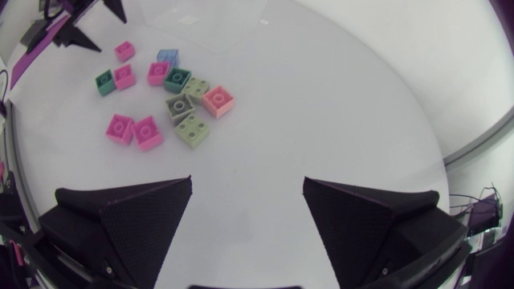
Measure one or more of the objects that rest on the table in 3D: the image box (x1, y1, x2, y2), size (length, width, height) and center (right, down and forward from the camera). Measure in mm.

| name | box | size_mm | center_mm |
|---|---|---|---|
| pink toy block | [132, 116, 164, 151] | [37, 31, 22] | [-134, -9, 197] |
| pink toy block | [105, 114, 134, 145] | [39, 34, 23] | [-174, -15, 188] |
| light green toy block | [175, 114, 210, 149] | [34, 34, 19] | [-79, -15, 215] |
| light green toy block | [165, 93, 195, 124] | [37, 33, 21] | [-100, -45, 222] |
| light green toy block | [182, 77, 210, 104] | [33, 31, 22] | [-85, -73, 238] |
| pink toy block | [147, 62, 170, 85] | [36, 31, 21] | [-149, -105, 235] |
| pink toy block | [202, 86, 235, 118] | [37, 34, 22] | [-53, -55, 238] |

